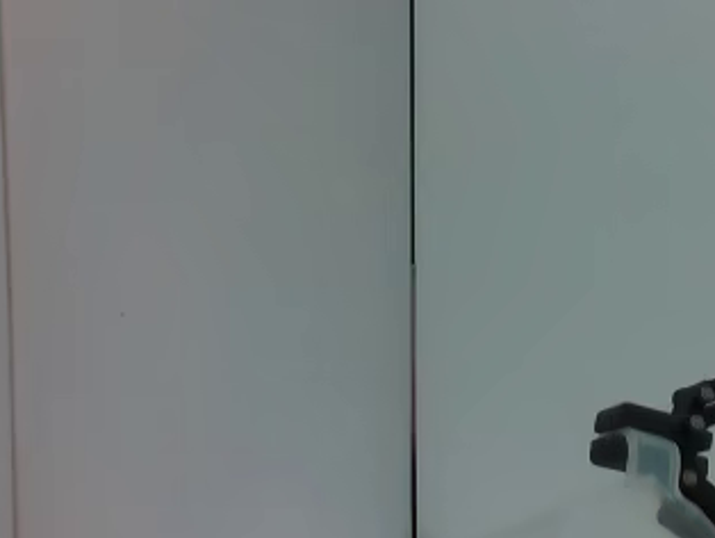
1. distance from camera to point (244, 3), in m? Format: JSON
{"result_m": 0.746}
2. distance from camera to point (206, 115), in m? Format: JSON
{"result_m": 0.720}
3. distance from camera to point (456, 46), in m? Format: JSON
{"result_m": 0.920}
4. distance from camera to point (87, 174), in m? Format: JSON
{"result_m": 0.639}
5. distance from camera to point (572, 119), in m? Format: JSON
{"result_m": 0.892}
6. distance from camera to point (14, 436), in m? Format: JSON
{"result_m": 0.609}
